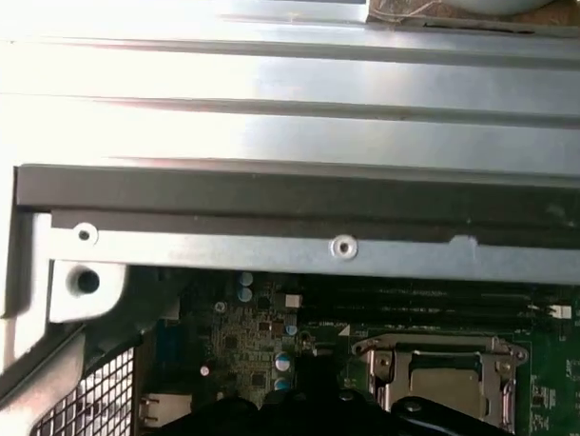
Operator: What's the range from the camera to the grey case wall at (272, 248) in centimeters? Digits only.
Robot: 7.3
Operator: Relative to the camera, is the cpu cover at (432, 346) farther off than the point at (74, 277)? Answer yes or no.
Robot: Yes.
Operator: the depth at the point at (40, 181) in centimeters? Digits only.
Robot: 7.2
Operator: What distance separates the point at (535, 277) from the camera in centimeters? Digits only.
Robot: 7.2
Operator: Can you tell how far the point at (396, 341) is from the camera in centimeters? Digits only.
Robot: 21.7
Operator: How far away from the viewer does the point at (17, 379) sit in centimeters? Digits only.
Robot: 8.3
